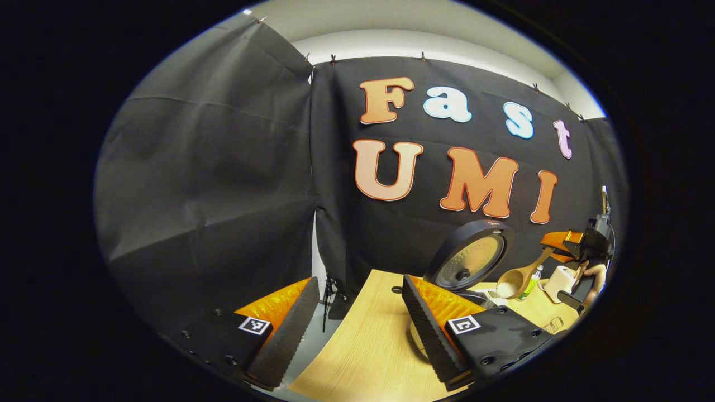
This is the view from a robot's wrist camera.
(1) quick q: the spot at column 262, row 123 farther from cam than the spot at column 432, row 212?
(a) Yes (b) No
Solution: b
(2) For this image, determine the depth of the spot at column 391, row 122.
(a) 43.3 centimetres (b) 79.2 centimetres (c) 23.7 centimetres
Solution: b
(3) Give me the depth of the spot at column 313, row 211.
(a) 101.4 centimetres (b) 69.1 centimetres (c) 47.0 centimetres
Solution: a
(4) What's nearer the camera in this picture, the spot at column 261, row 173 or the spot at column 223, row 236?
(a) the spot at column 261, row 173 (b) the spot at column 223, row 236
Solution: b
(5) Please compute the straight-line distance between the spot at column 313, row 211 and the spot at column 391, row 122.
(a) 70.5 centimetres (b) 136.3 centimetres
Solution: a
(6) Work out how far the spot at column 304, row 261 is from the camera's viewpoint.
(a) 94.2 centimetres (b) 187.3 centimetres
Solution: a
